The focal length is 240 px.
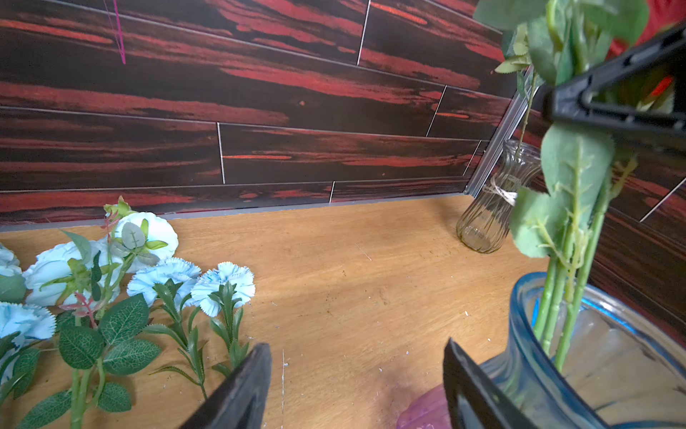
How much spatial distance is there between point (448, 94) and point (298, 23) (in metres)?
0.354

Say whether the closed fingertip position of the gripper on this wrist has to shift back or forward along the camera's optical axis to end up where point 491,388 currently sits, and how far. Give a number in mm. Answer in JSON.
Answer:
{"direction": "back", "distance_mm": 24}

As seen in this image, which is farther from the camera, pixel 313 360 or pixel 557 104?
pixel 313 360

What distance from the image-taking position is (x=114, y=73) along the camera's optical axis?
0.969ft

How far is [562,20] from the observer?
12.3cm

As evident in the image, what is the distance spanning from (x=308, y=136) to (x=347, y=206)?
0.173 m

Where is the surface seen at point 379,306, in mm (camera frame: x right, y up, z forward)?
(43, -128, 368)

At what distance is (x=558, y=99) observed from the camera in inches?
4.85

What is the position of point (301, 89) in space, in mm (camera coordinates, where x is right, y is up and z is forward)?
(-84, 199, 400)

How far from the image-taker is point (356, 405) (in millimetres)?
263

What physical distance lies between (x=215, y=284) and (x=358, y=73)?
38.6 centimetres

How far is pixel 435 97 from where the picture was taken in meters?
0.531

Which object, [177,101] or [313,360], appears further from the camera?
[177,101]

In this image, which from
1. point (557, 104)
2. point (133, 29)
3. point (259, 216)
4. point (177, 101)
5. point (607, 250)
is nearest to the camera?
point (557, 104)

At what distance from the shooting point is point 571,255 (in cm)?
13.7

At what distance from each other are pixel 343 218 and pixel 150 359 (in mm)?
361

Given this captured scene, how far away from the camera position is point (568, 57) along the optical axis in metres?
0.128

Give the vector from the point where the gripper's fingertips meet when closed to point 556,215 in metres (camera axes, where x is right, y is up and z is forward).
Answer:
(0.117, 0.051, 0.042)

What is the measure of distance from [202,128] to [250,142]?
73 mm

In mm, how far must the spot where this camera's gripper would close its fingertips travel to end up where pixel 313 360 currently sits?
227

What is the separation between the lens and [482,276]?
1.560 ft

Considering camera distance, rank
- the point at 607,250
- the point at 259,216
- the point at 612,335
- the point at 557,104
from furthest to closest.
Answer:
the point at 607,250 → the point at 259,216 → the point at 612,335 → the point at 557,104

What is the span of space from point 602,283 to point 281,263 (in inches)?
27.91

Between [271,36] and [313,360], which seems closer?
[313,360]

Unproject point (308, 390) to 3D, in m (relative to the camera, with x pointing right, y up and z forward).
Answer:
(-0.048, -0.179, 0.264)

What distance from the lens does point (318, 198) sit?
54.8 cm

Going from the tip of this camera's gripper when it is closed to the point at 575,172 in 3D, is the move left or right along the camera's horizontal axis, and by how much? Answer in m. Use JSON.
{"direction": "right", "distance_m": 0.123}
